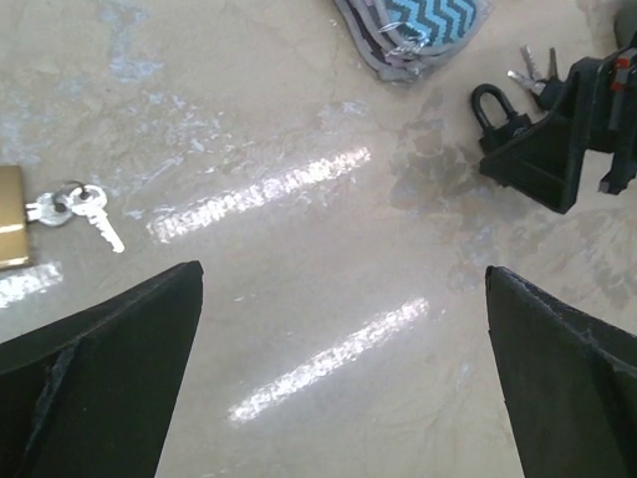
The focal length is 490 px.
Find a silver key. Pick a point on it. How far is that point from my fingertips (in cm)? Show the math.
Where the fingertips would meet: at (341, 276), depth ≈ 14.8 cm
Silver key: at (44, 210), depth ≈ 27.8 cm
Forward = object depth - fingertip depth = 27.8 - 14.8 = 13.0 cm
Right of the fingertips ≈ -18.0 cm
Down from the fingertips ≈ -1.6 cm
Distance = sqrt(forward^2 + right^2 + down^2) = sqrt(13.0^2 + (-18.0)^2 + (-1.6)^2) = 22.3 cm
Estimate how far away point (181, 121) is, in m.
0.322
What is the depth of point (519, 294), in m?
0.117
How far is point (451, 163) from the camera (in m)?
0.411
